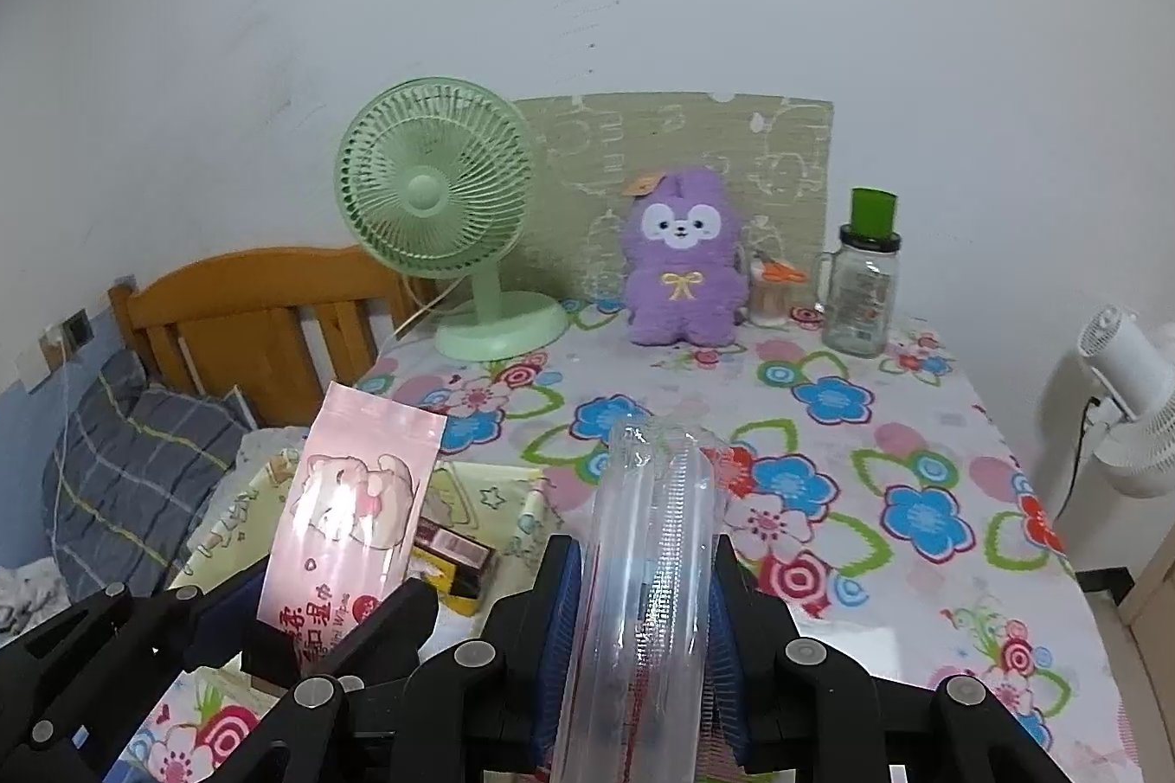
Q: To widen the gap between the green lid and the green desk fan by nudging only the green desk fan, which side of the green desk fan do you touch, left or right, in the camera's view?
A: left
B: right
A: B
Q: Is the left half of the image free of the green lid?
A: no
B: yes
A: B
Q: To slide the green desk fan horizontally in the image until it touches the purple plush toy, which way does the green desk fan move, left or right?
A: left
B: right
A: B
